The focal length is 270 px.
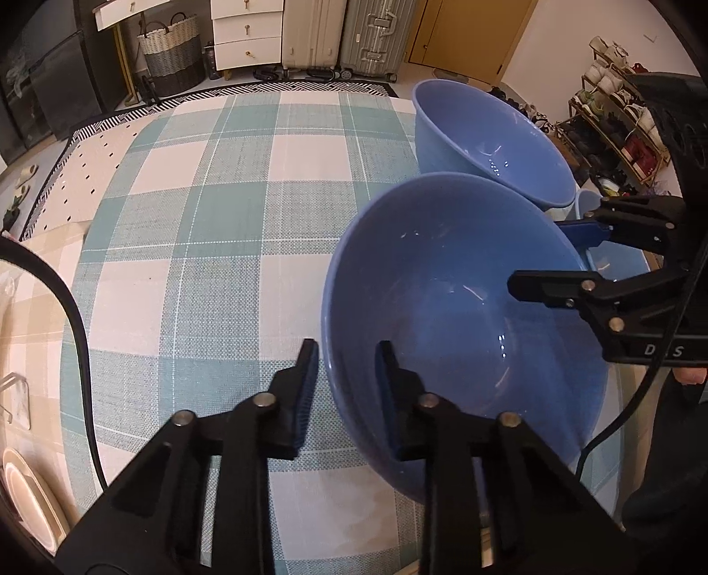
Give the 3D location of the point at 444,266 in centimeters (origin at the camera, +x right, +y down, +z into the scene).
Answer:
(8.5, -0.7, 21.5)

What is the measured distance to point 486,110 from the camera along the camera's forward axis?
0.915ft

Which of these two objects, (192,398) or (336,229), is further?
(336,229)

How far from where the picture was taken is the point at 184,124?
316 millimetres

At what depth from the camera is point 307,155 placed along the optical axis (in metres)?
0.313

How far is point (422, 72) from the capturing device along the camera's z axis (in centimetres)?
190.3

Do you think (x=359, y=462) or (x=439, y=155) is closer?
(x=359, y=462)

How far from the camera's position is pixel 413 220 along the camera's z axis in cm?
17.9

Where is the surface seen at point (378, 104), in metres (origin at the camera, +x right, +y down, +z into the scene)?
(0.061, -0.297, 0.400)

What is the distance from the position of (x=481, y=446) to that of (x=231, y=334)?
7.81 inches

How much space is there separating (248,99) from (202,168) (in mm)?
183

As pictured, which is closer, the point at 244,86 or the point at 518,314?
the point at 518,314

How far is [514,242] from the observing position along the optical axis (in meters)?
0.194

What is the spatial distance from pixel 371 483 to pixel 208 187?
33.6 cm

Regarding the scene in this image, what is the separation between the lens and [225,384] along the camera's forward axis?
0.188 m

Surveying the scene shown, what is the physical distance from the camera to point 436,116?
0.273 meters

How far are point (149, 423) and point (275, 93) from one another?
0.491 metres

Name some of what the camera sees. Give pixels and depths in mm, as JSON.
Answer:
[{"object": "checked tablecloth", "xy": [221, 221], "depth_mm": 252}]
